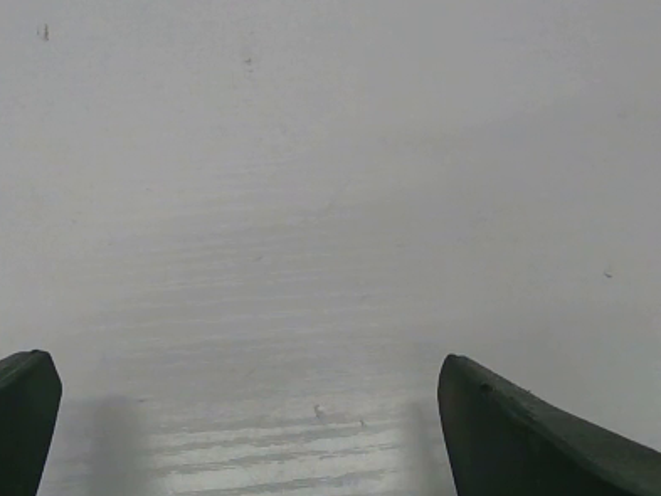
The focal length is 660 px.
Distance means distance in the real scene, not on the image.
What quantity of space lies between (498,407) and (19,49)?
0.645ft

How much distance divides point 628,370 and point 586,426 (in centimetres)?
9.2

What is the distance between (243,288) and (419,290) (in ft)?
0.166

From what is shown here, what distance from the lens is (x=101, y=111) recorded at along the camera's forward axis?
0.211 metres

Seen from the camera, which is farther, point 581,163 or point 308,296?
point 581,163

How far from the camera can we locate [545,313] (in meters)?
0.190

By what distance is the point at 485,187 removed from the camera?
0.205 meters

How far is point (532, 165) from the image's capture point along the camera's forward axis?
208 millimetres

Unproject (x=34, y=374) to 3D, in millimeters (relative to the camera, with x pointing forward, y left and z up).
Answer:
(131, 62, -26)

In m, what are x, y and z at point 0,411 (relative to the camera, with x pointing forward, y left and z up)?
(0.114, 0.061, -0.030)

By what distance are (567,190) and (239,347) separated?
108 millimetres

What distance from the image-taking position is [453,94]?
0.715 ft

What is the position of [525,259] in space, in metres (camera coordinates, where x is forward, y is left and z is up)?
(0.196, -0.056, -0.004)

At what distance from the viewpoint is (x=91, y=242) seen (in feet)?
0.631

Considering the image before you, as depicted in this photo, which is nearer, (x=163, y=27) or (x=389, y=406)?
(x=389, y=406)

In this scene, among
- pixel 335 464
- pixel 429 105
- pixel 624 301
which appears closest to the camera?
pixel 335 464

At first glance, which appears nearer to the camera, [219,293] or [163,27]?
[219,293]

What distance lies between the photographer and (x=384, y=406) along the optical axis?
177 mm

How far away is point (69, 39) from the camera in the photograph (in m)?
0.222

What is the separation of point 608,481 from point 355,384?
104mm

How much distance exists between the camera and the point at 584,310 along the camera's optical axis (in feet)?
0.624

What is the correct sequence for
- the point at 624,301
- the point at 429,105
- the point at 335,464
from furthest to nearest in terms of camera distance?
the point at 429,105
the point at 624,301
the point at 335,464

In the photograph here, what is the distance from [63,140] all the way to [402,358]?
0.126 meters
